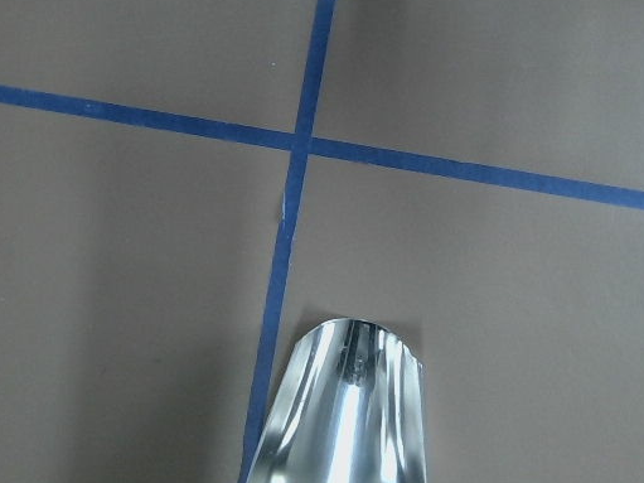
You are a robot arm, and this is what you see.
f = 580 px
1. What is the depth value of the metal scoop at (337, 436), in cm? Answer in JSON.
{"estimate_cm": 32.2}
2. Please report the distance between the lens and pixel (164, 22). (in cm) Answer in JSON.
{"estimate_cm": 32.6}
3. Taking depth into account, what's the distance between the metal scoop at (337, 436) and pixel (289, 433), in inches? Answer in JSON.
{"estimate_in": 1.0}
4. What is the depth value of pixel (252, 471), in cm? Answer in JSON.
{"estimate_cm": 32.5}
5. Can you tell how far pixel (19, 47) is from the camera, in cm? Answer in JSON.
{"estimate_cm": 32.9}
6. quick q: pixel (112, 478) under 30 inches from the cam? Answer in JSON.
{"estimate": true}
